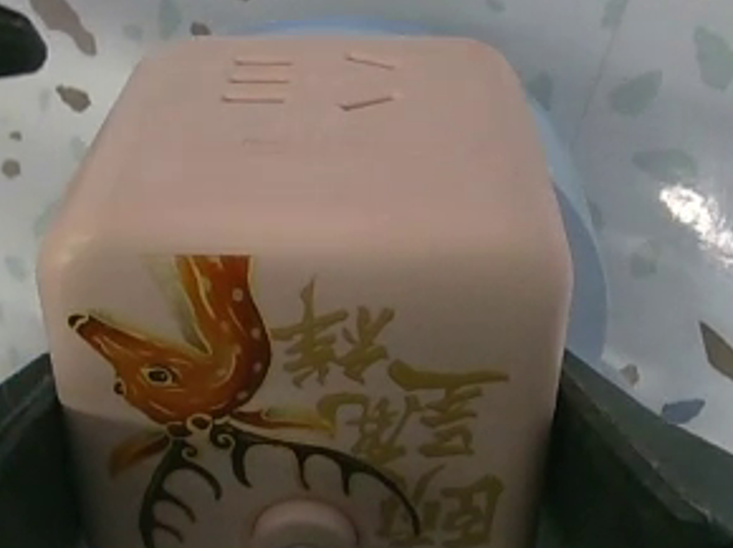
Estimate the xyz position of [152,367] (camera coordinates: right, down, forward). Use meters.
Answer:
(-0.022, 0.010, 0.104)

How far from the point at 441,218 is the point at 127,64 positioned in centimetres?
23.2

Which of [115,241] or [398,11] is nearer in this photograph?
[115,241]

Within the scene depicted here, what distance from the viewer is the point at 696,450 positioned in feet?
0.324

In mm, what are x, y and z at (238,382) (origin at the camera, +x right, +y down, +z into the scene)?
(-13, 11, 104)

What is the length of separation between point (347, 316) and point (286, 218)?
0.46 inches

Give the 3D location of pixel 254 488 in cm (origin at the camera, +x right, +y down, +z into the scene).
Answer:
(-1.3, 2.4, 11.2)

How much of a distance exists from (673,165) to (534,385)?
0.545 feet

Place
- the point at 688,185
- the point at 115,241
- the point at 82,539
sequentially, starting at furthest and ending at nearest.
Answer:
the point at 688,185 → the point at 82,539 → the point at 115,241

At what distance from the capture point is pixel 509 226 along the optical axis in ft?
0.325

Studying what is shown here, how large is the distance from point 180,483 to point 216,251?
0.030 m

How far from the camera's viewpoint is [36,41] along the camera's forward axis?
0.184 meters

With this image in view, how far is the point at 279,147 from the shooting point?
0.108 meters

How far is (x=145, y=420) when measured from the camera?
10.7 centimetres

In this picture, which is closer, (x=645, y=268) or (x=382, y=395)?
(x=382, y=395)

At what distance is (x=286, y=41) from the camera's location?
13.2 centimetres

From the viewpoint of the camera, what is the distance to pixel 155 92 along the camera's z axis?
120mm

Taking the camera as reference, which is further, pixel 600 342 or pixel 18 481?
pixel 600 342

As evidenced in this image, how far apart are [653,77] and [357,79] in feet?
0.489

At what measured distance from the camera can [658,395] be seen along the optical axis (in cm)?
27.8

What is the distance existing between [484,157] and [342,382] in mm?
29

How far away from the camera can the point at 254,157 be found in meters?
0.106

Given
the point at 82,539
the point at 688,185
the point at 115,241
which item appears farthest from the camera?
the point at 688,185
